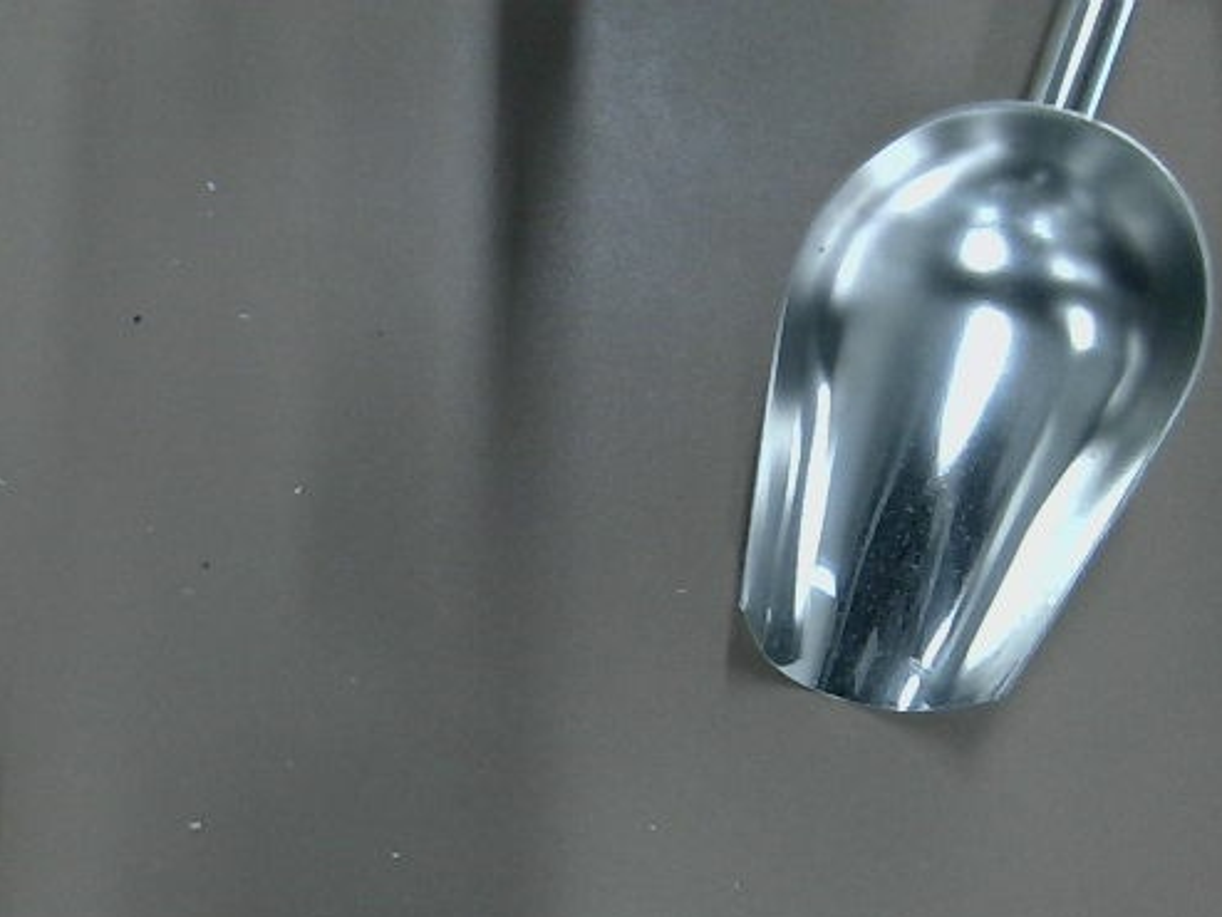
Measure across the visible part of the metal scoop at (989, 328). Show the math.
Physical span ≈ 15.0 cm
Edges: (783, 672), (1109, 128)
Apparent span = √((1109 - 783)² + (672 - 128)²) = 634 px
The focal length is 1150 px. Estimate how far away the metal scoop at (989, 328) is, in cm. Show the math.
Distance from the camera = focal length × physical span / apparent span = 1150 × 15.0 / 634 = 27.2 cm
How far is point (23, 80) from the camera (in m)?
0.33
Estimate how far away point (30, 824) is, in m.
0.32
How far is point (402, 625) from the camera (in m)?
0.32
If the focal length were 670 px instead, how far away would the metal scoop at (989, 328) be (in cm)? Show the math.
Distance from the camera = focal length × physical span / apparent span = 670 × 15.0 / 634 = 15.9 cm
